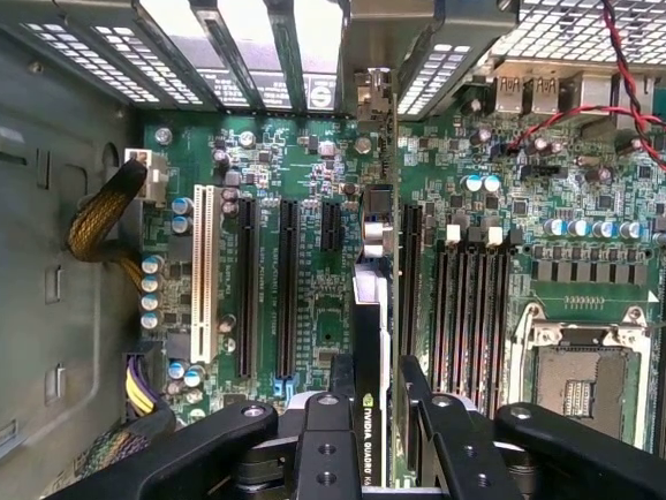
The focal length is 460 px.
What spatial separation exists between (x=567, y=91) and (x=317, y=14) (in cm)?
14.5

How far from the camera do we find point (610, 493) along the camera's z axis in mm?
81

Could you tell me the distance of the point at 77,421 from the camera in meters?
0.190

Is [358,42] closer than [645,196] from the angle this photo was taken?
Yes

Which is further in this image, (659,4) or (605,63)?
(605,63)

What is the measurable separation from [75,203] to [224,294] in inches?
3.13

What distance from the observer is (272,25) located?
0.132 meters

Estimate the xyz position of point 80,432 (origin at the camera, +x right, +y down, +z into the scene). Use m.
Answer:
(-0.108, 0.078, 0.192)

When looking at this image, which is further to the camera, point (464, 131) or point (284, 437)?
point (464, 131)

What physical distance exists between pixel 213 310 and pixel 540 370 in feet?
0.566

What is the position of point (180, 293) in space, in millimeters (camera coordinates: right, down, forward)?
(-78, 22, 231)

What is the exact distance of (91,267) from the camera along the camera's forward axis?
199mm

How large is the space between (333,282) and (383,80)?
4.31 inches

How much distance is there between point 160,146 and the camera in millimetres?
230

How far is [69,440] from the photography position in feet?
0.604

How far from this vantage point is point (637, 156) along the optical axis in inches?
9.24

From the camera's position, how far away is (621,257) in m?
0.236

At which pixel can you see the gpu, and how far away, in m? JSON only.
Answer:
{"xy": [369, 331], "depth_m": 0.134}
